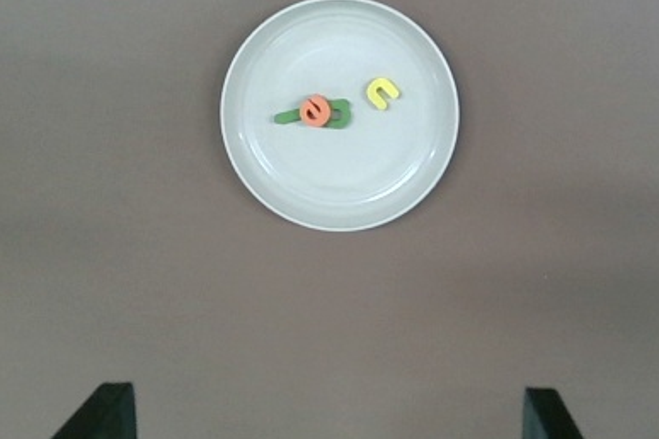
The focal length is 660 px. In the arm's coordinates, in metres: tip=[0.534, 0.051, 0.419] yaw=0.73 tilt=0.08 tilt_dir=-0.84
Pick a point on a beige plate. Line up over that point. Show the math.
Beige plate: pixel (276, 186)
Going straight down, the gripper lands at: (361, 136)
Gap right in the image: about -0.075 m
Gap up in the image: about -0.043 m
Image right, in the arm's axes = (cos(yaw), sin(yaw)) = (cos(0.73), sin(0.73)) = (0.745, 0.667)
Image up, in the arm's axes = (-sin(yaw), cos(yaw)) = (-0.667, 0.745)
Move = gap right * image right + gap up * image up = -0.075 * (0.745, 0.667) + (-0.043) * (-0.667, 0.745) = (-0.027, -0.082) m
Goal = tip + move = (0.534, 0.051) + (-0.027, -0.082) = (0.507, -0.031) m
Distance to move = sqrt((-0.027)^2 + (-0.082)^2) = 0.086 m
Already lined up (within 0.02 m)? 0.086 >= 0.02, so no
